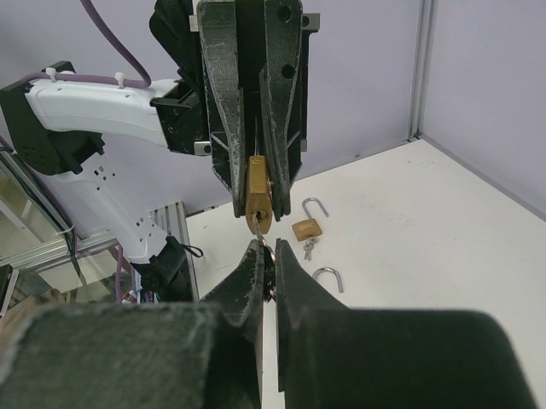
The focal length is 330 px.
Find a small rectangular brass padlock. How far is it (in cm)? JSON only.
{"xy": [305, 229], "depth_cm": 73.5}
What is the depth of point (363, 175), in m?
0.872
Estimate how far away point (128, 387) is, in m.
0.030
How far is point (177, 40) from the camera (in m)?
0.279
